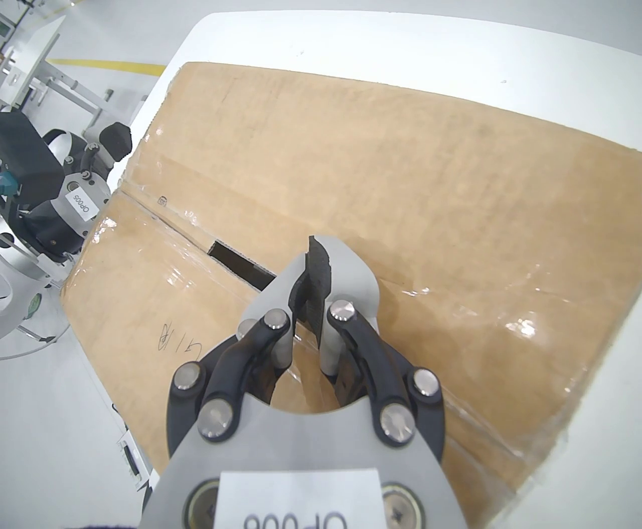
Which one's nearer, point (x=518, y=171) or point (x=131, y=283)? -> point (x=518, y=171)
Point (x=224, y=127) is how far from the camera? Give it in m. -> approximately 0.160m
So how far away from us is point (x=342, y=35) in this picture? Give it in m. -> approximately 0.345m
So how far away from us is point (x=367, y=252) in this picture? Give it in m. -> approximately 0.112m
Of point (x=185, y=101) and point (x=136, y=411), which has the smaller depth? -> point (x=136, y=411)
